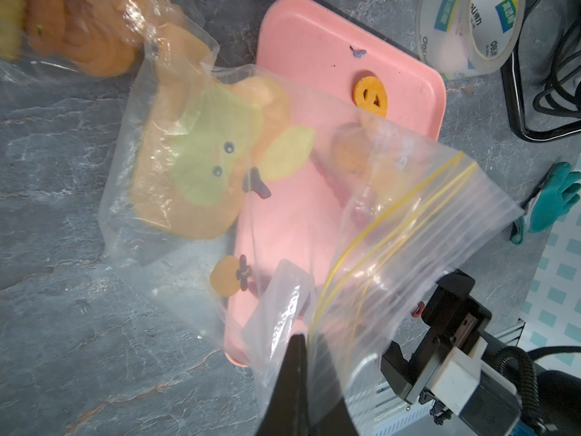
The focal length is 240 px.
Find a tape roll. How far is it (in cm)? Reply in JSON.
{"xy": [468, 32], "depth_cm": 22.0}
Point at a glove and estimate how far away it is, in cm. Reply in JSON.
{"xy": [555, 198], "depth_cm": 48.6}
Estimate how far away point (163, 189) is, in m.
0.173
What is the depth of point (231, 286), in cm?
21.9
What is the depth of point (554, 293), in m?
0.599
